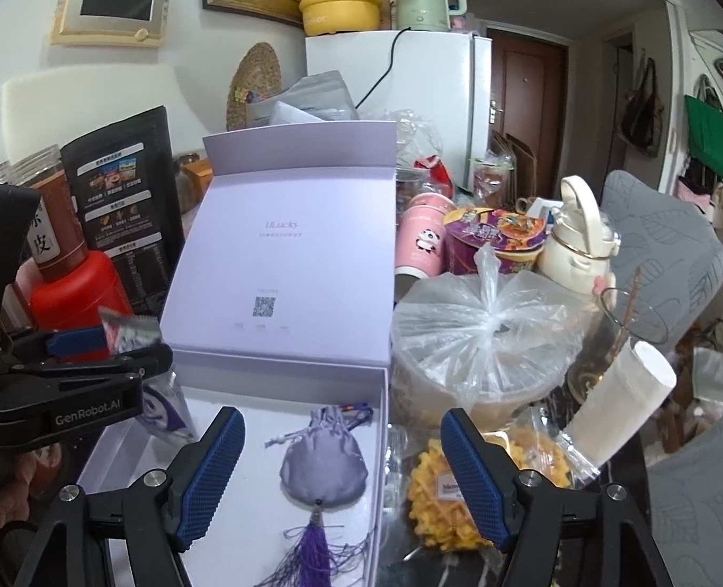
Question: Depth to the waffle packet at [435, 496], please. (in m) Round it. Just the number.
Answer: 0.18

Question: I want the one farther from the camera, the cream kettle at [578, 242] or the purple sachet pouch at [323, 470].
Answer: cream kettle

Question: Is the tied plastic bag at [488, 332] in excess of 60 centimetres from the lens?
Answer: Nope.

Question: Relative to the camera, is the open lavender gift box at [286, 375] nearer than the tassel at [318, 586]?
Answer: Nope.

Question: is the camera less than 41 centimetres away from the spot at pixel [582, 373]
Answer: Yep.

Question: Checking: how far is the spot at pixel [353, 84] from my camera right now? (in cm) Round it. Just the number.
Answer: 76

